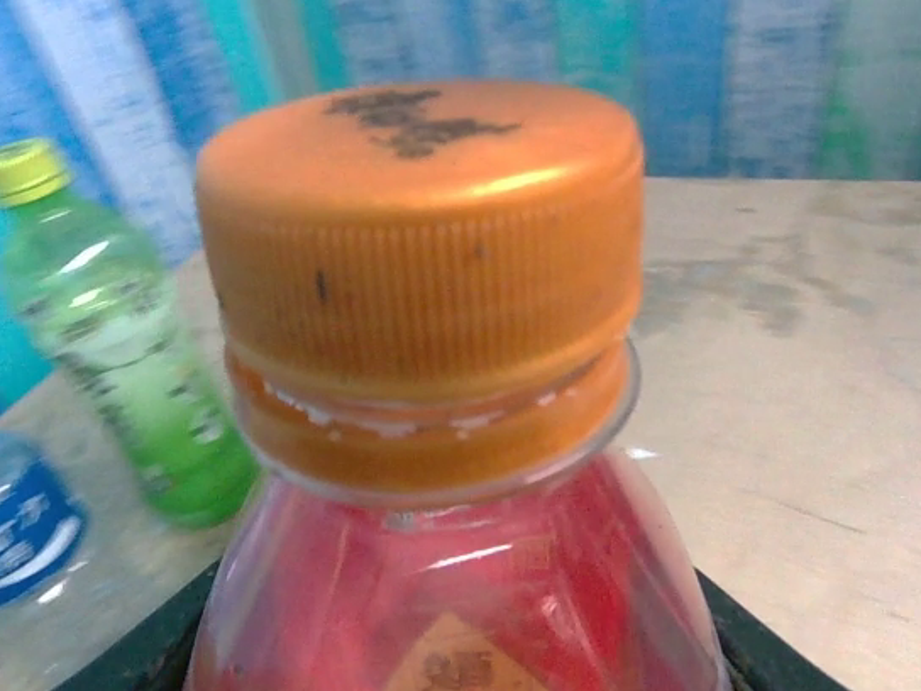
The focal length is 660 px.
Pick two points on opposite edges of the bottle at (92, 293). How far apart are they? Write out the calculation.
Actual size ≈ 22.0 cm
Opposite edges: (3, 147), (229, 517)
Apparent size = √((229 - 3)² + (517 - 147)²) = 434 px
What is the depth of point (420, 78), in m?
0.727
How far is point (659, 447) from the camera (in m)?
0.371
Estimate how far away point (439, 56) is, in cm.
70.3
